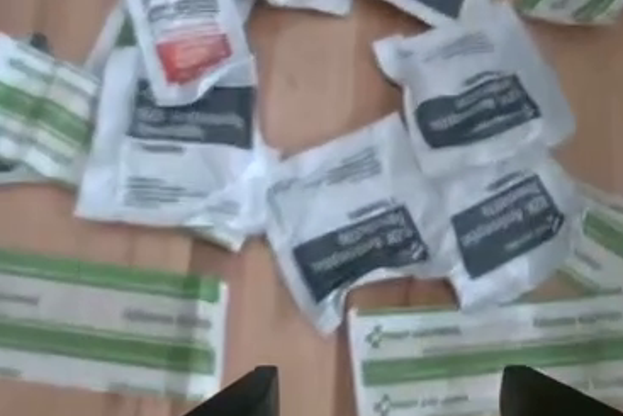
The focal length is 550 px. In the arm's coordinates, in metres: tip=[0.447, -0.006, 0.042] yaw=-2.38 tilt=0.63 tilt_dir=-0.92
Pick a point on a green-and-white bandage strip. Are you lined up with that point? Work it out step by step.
Green-and-white bandage strip: at (24, 121)
Spot straight below the gripper: (371, 400)
Offset right in the picture ≈ -0.101 m
Offset up in the picture ≈ 0.075 m
Picture right, in the arm's axes = (cos(yaw), sin(yaw)) = (cos(-2.38), sin(-2.38)) = (-0.724, -0.690)
Picture up, in the arm's axes = (-sin(yaw), cos(yaw)) = (0.690, -0.724)
Move = offset right · picture right + offset up · picture up = -0.101 · (-0.724, -0.690) + 0.075 · (0.690, -0.724) = (0.125, 0.015) m
New position = tip + move = (0.447, -0.006) + (0.125, 0.015) = (0.572, 0.009) m
Distance to move = √(0.125² + 0.015²) = 0.126 m
Lined up (within 0.02 m)? 0.126 ≥ 0.02, so no
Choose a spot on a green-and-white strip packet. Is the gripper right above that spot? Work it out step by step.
Green-and-white strip packet: at (67, 323)
Spot straight below the gripper: (371, 400)
Offset right in the picture ≈ -0.084 m
Offset up in the picture ≈ 0.019 m
Picture right, in the arm's axes = (cos(yaw), sin(yaw)) = (cos(-2.38), sin(-2.38)) = (-0.724, -0.690)
Picture up, in the arm's axes = (-sin(yaw), cos(yaw)) = (0.690, -0.724)
Move = offset right · picture right + offset up · picture up = -0.084 · (-0.724, -0.690) + 0.019 · (0.690, -0.724) = (0.074, 0.044) m
New position = tip + move = (0.447, -0.006) + (0.074, 0.044) = (0.521, 0.038) m
Distance to move = √(0.074² + 0.044²) = 0.086 m
Lined up (within 0.02 m)? 0.086 ≥ 0.02, so no
